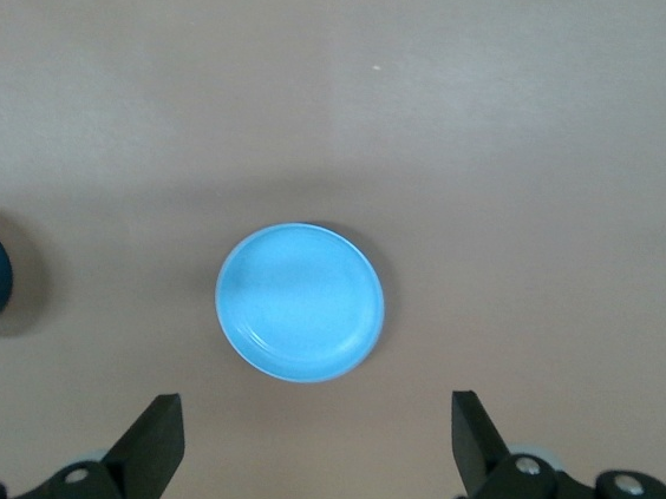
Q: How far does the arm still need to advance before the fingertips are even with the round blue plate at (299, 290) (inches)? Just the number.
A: 15.2
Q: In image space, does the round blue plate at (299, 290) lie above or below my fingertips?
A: above
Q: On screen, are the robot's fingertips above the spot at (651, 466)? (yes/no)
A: yes
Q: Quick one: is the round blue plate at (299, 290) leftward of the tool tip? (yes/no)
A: yes
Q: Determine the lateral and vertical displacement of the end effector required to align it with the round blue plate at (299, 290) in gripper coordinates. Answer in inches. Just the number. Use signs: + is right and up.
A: [-1.7, -2.2]
